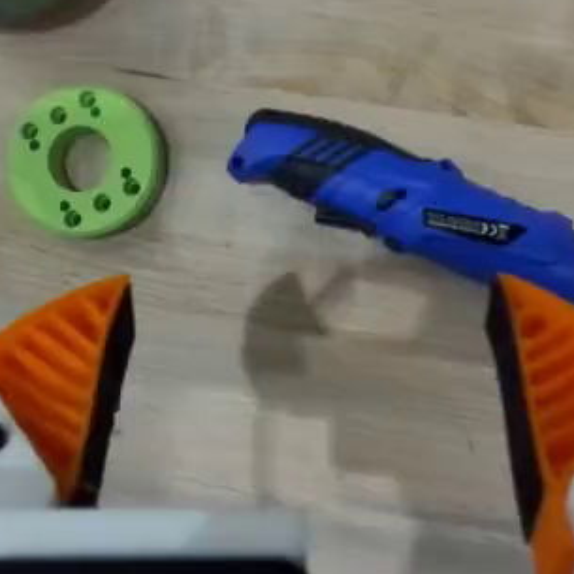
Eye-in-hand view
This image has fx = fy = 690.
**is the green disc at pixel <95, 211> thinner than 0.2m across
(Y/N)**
Y.

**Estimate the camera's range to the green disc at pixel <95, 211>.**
Somewhere near 0.388m.

